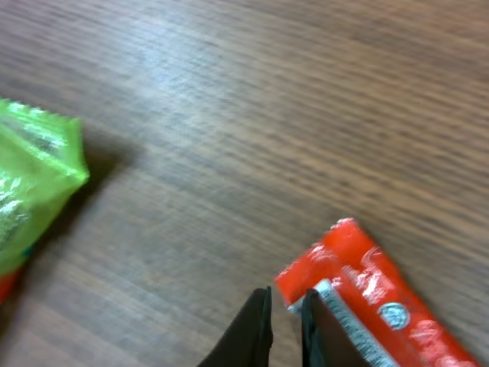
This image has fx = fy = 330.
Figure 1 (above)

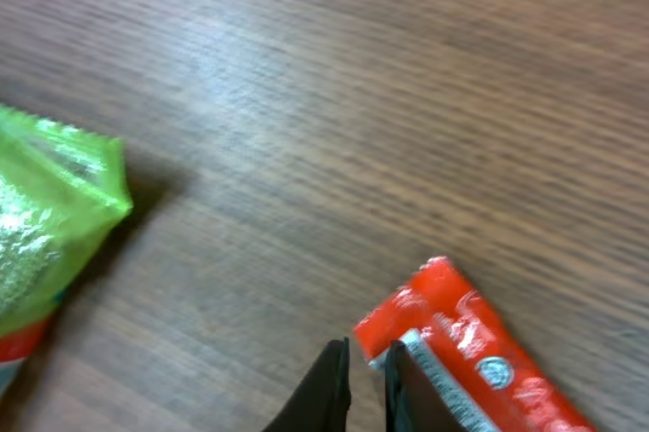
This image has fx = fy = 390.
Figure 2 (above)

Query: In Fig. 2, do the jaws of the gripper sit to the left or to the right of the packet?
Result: Right.
